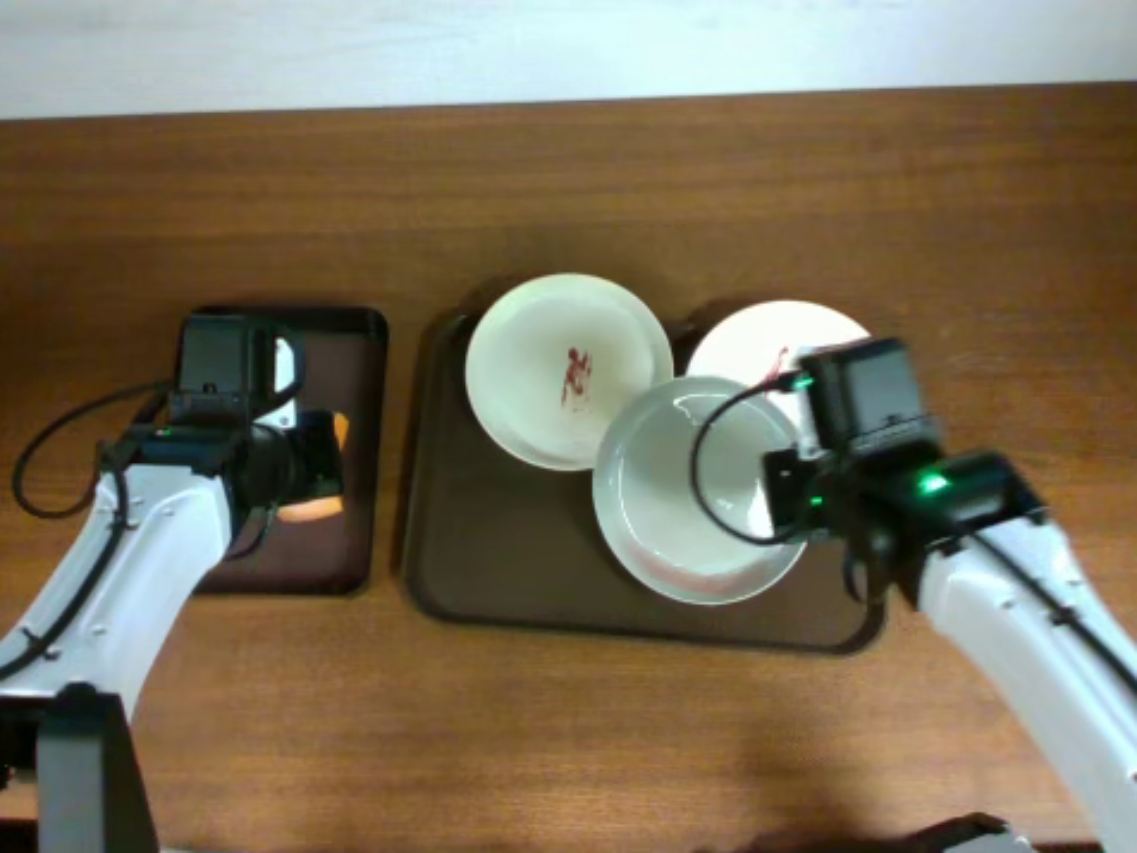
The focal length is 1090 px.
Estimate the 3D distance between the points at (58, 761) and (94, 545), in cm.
13.5
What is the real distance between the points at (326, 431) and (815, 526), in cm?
35.4
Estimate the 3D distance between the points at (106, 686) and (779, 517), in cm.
45.2
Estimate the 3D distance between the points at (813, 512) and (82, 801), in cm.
48.9
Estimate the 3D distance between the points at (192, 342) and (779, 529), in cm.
40.5
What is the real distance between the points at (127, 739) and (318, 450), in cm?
36.5
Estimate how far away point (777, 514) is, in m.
0.744
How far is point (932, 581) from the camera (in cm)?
55.1
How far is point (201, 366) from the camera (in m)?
0.677
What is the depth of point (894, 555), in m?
0.569
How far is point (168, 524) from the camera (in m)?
0.558
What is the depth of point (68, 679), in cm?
45.5
